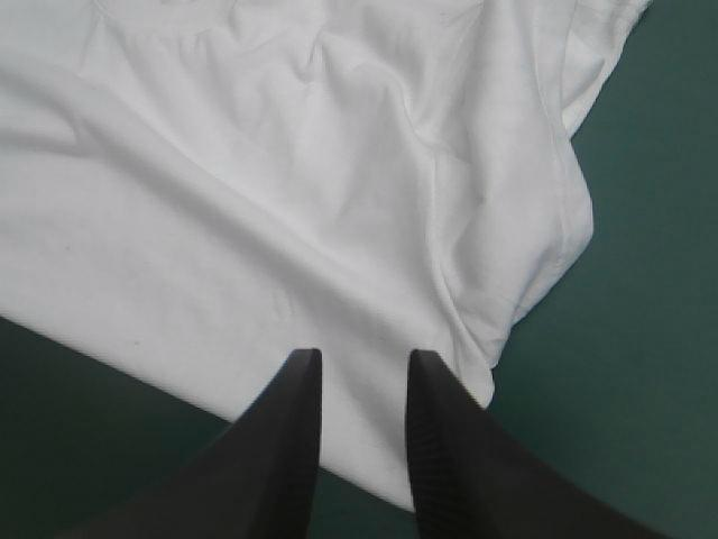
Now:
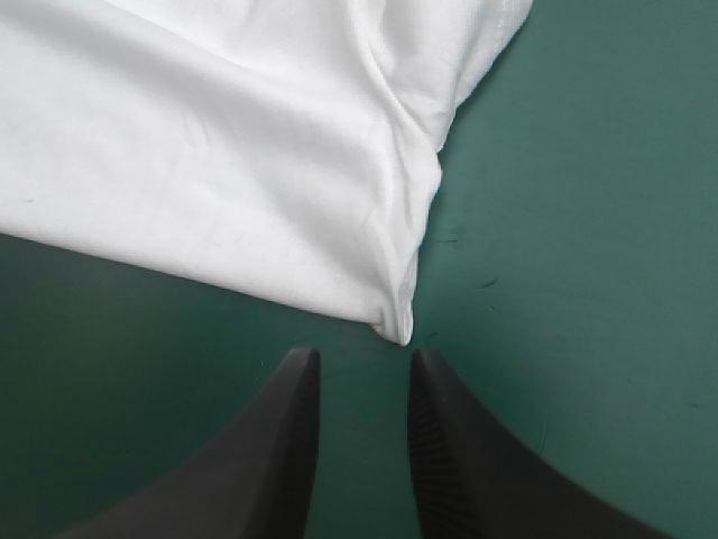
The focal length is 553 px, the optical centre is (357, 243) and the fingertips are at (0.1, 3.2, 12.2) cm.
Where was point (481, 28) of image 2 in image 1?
[541, 269]
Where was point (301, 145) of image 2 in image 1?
[372, 338]
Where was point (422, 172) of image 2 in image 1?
[477, 387]
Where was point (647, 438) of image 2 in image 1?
out of view
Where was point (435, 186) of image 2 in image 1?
[487, 402]
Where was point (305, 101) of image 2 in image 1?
[380, 301]
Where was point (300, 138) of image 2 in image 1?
[371, 332]
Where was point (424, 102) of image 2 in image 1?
[485, 329]
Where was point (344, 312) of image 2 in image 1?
[393, 498]
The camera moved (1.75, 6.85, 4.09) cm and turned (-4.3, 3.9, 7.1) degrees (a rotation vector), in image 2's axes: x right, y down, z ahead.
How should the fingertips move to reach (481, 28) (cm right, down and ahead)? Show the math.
In image 1: (541, 269)
Lens distortion: small
Corrected for the turn = (541, 269) rotated by (4.3, -3.9, -7.1) degrees = (499, 207)
Disparity in y = 207 − 28 = 179 px
Pixels from centre = 207 − 243 = -36 px
Depth = (focal length × move down − pixels from centre × move ahead) / disparity = (553 × 6.85 − (-36) × 4.09) / 179 = (3788.05 − (-147.24)) / 179 = 3935.29 / 179 = 22.0 cm
Right of the camera = (x − centre x) × depth / focal length = (481 − 357) × 22.0 / 553 = 4.9 cm
Down from the camera = (y − centre y) × depth / focal length = (28 − 243) × 22.0 / 553 = -8.6 cm
Offset = (right, down, depth) − fingertips = (4.9, -8.6, 22.0) − (0.1, 3.2, 12.2) = (4.8, -11.8, 9.8) cm
Would the fingertips close on that exact spot? no
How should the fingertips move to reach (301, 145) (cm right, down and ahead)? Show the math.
In image 1: (372, 338)
Lens distortion: small
Corrected for the turn = (372, 338) rotated by (4.3, -3.9, -7.1) degrees = (343, 296)
Disparity in y = 296 − 145 = 151 px
Pixels from centre = 296 − 243 = 53 px
Depth = (focal length × move down − pixels from centre × move ahead) / disparity = (553 × 6.85 − 53 × 4.09) / 151 = (3788.05 − 216.77) / 151 = 3571.28 / 151 = 23.7 cm
Right of the camera = (x − centre x) × depth / focal length = (301 − 357) × 23.7 / 553 = -2.4 cm
Down from the camera = (y − centre y) × depth / focal length = (145 − 243) × 23.7 / 553 = -4.2 cm
Offset = (right, down, depth) − fingertips = (-2.4, -4.2, 23.7) − (0.1, 3.2, 12.2) = (-2.5, -7.4, 11.5) cm
Would the fingertips close on that exact spot? no
